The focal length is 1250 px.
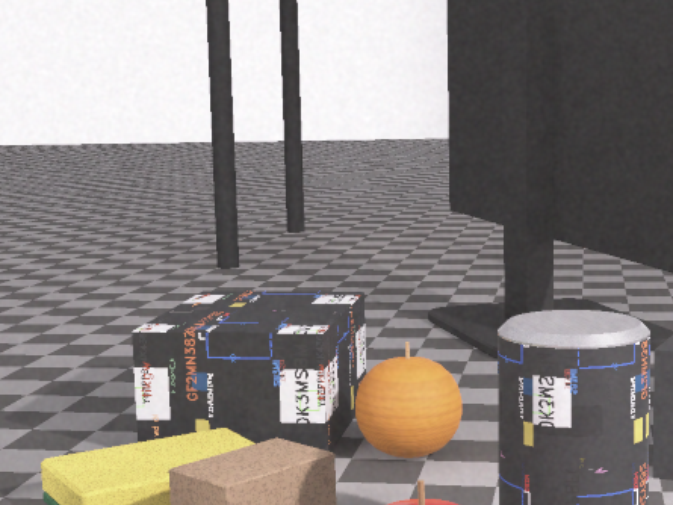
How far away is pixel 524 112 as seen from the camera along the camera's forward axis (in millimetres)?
1078

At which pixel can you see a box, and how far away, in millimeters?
(253, 366), 765 millimeters

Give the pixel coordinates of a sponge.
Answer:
(126, 481)

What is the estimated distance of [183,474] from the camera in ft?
1.987

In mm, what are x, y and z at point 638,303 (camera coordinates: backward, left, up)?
(-1266, -308, -51)

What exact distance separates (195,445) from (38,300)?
71.6 cm

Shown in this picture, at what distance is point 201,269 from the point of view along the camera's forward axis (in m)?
1.584

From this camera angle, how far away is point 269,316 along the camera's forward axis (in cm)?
81.0

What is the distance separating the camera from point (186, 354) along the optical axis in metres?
0.772

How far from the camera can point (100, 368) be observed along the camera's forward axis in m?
1.040

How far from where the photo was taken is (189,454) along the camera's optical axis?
701mm

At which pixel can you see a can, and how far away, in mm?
(575,455), 520 mm

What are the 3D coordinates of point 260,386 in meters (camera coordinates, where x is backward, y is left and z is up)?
(-0.766, 0.046, -0.082)

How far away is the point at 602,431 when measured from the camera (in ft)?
1.702
